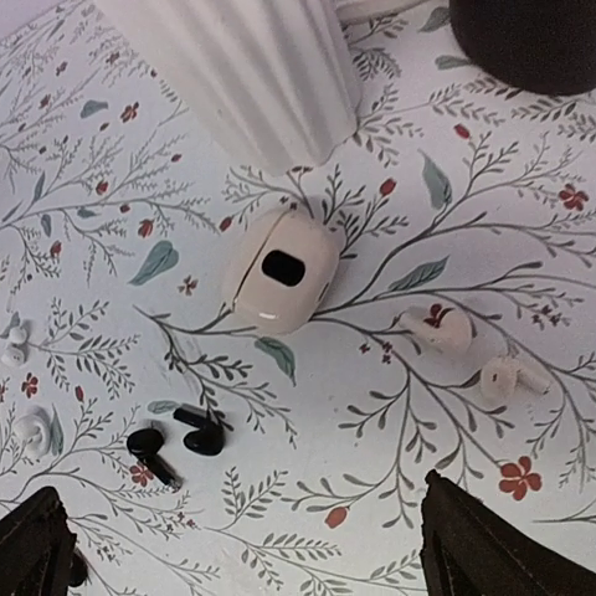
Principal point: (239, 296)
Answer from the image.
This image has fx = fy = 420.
Query: Give three numbers, x, y, z, in centimeters: the position of the small black earbud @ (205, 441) relative to the camera, with axes x right, y up, z backward.
Result: (-1.5, -6.6, -18.4)
